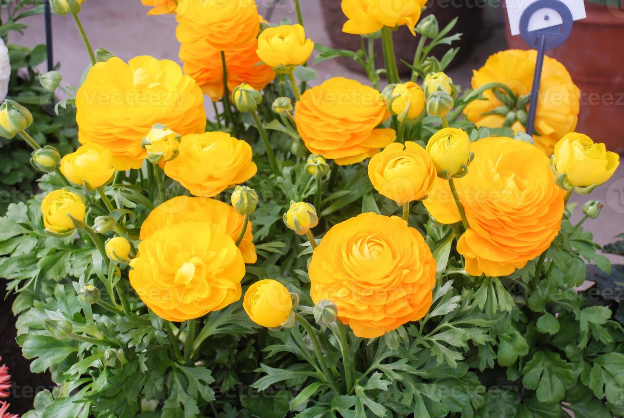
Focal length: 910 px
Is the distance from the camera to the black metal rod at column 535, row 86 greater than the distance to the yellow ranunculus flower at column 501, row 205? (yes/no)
yes

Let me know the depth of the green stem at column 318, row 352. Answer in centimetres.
57.4 cm

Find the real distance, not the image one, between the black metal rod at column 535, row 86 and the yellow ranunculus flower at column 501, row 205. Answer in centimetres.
17.2 cm

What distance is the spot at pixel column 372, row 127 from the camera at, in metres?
0.626 m

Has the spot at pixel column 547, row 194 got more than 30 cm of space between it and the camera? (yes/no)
yes

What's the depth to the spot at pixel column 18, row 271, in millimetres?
679 mm

